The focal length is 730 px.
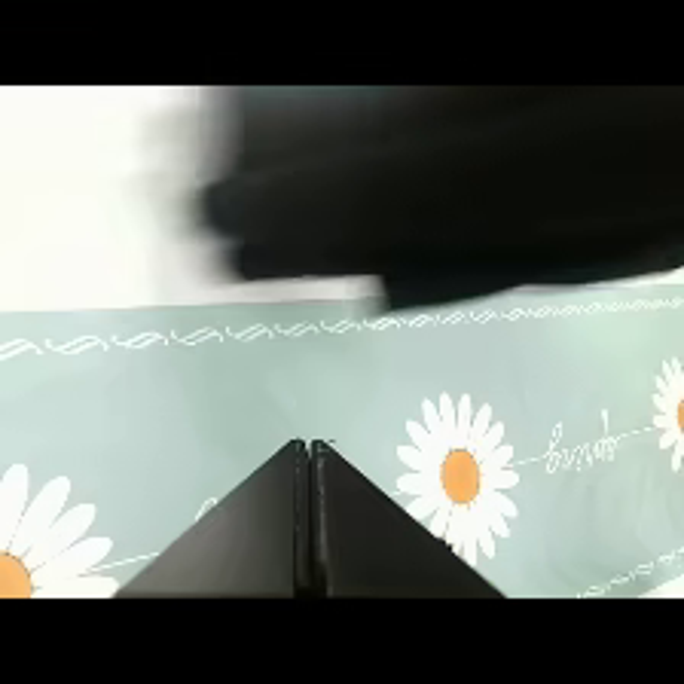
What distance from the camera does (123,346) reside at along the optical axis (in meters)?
0.393

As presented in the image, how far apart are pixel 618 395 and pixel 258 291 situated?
0.362 meters

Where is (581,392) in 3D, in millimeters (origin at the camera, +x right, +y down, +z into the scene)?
(219, 32, 611)

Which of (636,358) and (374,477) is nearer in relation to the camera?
(374,477)

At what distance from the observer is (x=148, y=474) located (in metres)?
0.388

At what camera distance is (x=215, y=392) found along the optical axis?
16.51 inches

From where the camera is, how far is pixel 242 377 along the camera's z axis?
0.431 metres

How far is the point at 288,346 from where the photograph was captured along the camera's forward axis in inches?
17.82

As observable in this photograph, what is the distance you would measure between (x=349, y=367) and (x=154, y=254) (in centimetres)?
14.5

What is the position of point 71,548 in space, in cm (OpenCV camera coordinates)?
(-12.1, 9.6, 36.0)

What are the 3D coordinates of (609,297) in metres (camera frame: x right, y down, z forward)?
(0.260, -0.050, 0.656)

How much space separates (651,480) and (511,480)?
0.183 metres

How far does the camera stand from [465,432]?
0.526m

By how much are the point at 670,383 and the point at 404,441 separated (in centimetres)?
33.8

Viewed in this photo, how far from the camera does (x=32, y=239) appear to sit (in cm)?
37.5

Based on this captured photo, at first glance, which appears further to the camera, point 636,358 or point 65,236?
point 636,358

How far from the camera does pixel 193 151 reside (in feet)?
1.437

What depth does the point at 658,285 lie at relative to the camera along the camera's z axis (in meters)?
0.704

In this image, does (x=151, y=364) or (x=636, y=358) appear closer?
(x=151, y=364)

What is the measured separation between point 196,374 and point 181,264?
0.064 meters

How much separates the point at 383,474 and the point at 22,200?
0.269 meters
